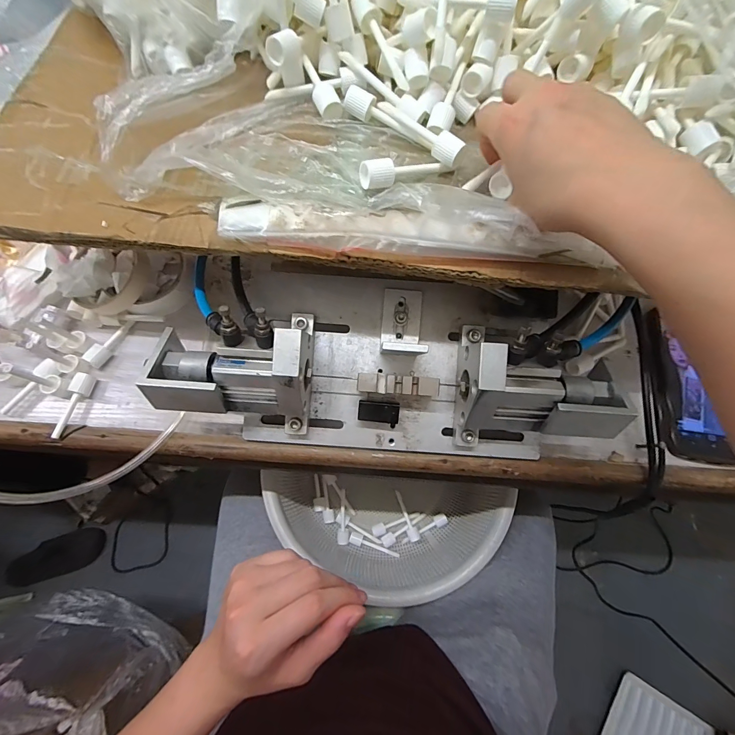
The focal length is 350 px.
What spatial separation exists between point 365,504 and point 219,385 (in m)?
0.392

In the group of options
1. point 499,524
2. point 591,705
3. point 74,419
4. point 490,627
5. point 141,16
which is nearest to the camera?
point 141,16

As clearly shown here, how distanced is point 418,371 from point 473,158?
0.184 metres

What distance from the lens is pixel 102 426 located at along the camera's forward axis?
34.7 cm

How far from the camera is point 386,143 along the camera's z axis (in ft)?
0.902

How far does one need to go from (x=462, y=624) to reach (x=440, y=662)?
48 mm

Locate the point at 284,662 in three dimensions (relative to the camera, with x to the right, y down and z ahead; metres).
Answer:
(-0.054, 0.190, 0.227)

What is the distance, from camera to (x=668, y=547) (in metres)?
0.974

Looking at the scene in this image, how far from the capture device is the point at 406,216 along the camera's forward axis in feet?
0.809

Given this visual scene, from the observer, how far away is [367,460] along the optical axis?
0.336 meters

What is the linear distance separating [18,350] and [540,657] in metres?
0.666

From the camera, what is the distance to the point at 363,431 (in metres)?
0.333

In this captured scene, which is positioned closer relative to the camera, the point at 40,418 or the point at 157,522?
the point at 40,418

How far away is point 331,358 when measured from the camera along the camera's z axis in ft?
1.092

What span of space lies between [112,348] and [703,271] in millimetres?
466

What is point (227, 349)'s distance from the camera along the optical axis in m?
0.275

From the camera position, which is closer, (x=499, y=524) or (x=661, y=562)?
(x=499, y=524)

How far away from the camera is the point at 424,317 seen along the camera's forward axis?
1.099ft

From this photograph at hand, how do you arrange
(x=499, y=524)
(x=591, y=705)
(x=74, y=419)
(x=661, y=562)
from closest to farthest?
(x=74, y=419) → (x=499, y=524) → (x=591, y=705) → (x=661, y=562)

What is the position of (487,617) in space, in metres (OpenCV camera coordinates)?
(0.139, 0.290, 0.410)

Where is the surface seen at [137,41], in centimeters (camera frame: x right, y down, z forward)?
(-19.1, -27.0, 29.3)

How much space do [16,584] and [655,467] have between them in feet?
4.477

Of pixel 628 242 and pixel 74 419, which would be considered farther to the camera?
pixel 74 419
